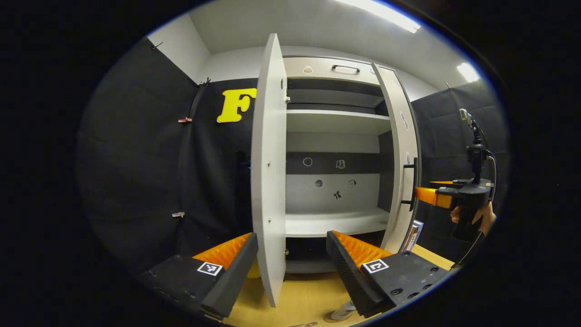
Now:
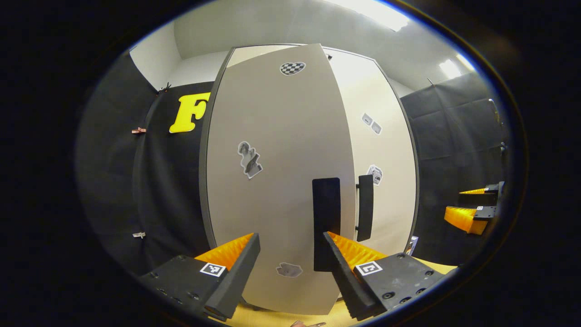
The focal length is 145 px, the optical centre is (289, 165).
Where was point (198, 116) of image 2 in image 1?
[243, 109]
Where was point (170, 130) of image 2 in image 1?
[218, 120]
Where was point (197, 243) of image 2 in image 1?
[237, 221]
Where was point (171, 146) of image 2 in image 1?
[219, 135]
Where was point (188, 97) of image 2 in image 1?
[232, 92]
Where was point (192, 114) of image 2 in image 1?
[238, 107]
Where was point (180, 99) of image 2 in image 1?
[224, 93]
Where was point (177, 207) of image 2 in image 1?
[221, 189]
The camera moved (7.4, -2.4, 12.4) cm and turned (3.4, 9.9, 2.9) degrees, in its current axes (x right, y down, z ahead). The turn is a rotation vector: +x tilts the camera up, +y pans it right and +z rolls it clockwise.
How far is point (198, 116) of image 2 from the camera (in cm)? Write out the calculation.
Same point in image 1: (243, 109)
Lens distortion: too large to triangulate
Depth by eye ≈ 66.6 cm
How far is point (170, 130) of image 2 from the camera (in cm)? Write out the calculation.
Same point in image 1: (218, 120)
Lens distortion: too large to triangulate
Depth by eye ≈ 61.5 cm
